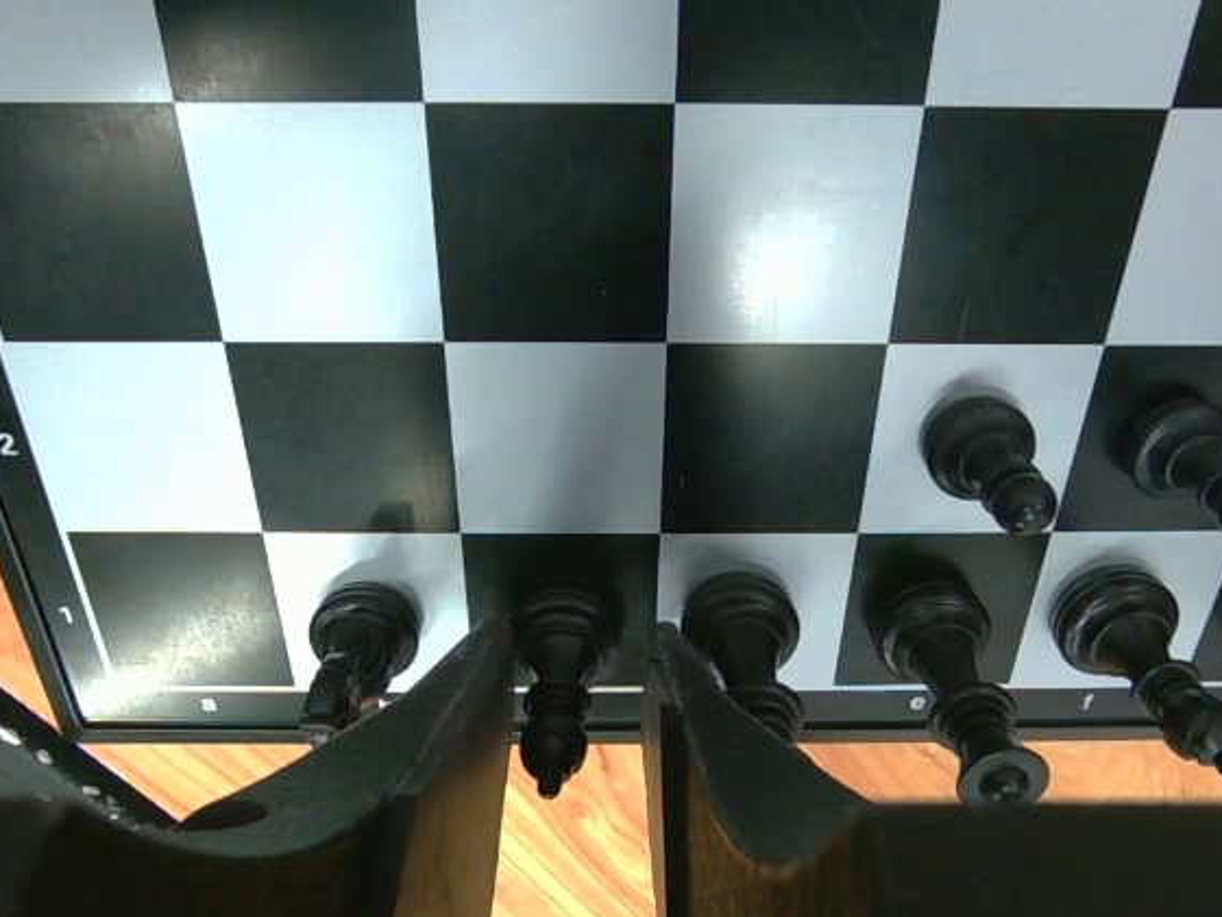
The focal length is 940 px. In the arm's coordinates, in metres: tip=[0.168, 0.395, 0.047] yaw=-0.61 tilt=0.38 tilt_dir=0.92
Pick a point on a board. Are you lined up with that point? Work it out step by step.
Board: at (434, 295)
Where the gripper would land: (577, 638)
Offset right in the picture ≈ -0.019 m
Offset up in the picture ≈ 0.054 m
Picture right, in the arm's axes = (cos(yaw), sin(yaw)) = (cos(-0.61), sin(-0.61)) = (0.820, -0.573)
Picture up, in the arm's axes = (-sin(yaw), cos(yaw)) = (0.573, 0.820)
Move = offset right × picture right + offset up × picture up = -0.019 × (0.820, -0.573) + 0.054 × (0.573, 0.820) = (0.015, 0.055) m
Target = tip + move = (0.168, 0.395) + (0.015, 0.055) = (0.183, 0.450) m
Distance to move = √(0.015² + 0.055²) = 0.057 m
Lined up (within 0.02 m)? 0.057 ≥ 0.02, so no
